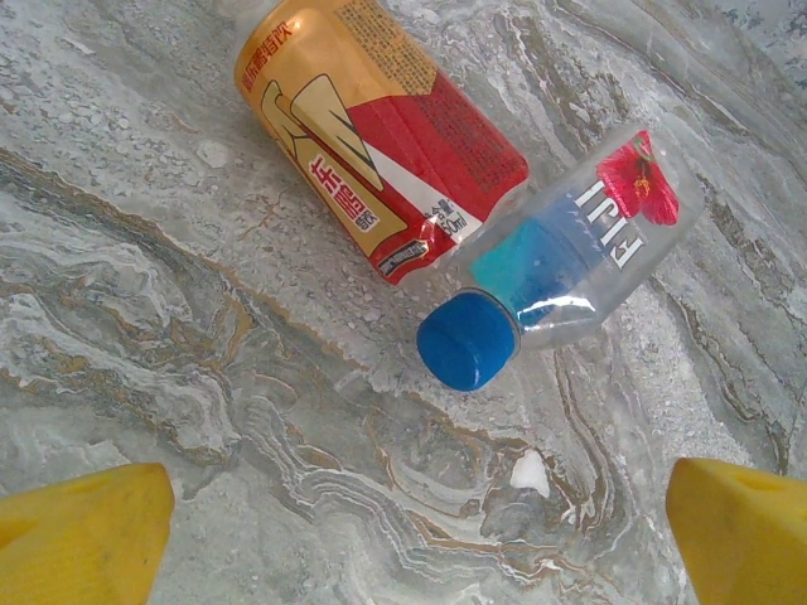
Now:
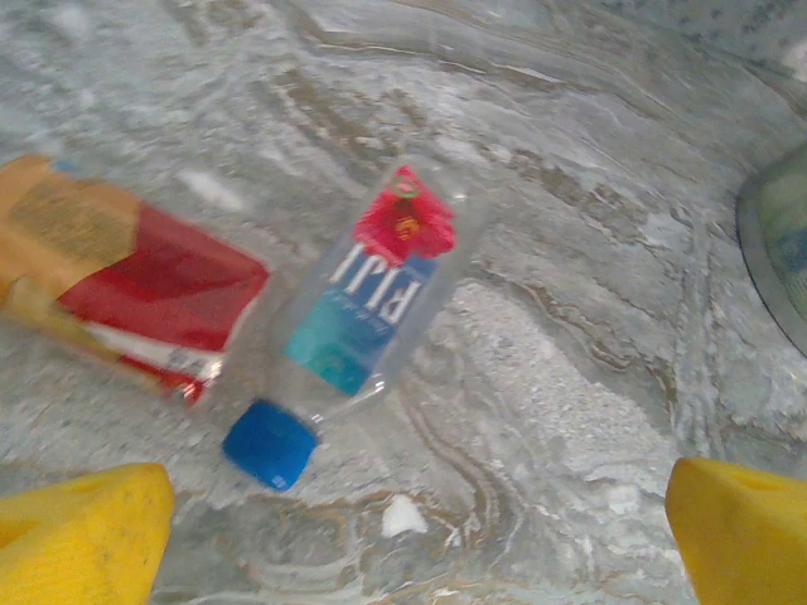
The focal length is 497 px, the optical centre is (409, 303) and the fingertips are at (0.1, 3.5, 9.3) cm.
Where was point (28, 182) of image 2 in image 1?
out of view
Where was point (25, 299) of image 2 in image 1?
[315, 99]
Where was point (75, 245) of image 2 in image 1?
[386, 62]
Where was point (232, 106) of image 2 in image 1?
[475, 27]
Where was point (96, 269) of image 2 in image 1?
[398, 93]
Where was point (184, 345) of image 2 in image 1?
[452, 200]
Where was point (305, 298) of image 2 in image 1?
[551, 209]
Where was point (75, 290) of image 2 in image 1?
[371, 105]
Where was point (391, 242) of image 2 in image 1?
[626, 193]
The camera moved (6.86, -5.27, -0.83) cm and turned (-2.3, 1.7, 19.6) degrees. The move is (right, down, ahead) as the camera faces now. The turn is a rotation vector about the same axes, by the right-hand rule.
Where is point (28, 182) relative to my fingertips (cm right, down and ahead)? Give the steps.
In image 1: out of view, so can't triangulate
Depth by eye ~ 15.6 cm
Right of the camera ~ -12.2 cm
Down from the camera ~ -3.9 cm
Offset = (right, down, depth) - fingertips = (-12.2, -3.9, 15.6) - (0.1, 3.5, 9.3) = (-12.3, -7.4, 6.3) cm
Between the fingers? no
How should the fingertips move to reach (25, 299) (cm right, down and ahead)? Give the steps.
In image 1: (315, 99)
Lens distortion: small
Without the rotation = (315, 99) rotated by (2.3, -1.7, -19.6) degrees = (230, 121)
Parallax in x = 230 - 25 = 205 px
Pixels from centre = 230 - 409 = -179 px
Depth = (focal length * move right - pixels from centre * move ahead) / parallax = (497 * 6.86 - (-179) * (-0.83)) / 205 = (3409.42 - 148.57) / 205 = 3260.85 / 205 = 15.9 cm
Right of the camera ~ -12.5 cm
Down from the camera ~ -0.1 cm
Offset = (right, down, depth) - fingertips = (-12.5, -0.1, 15.9) - (0.1, 3.5, 9.3) = (-12.6, -3.6, 6.6) cm
Between the fingers? no
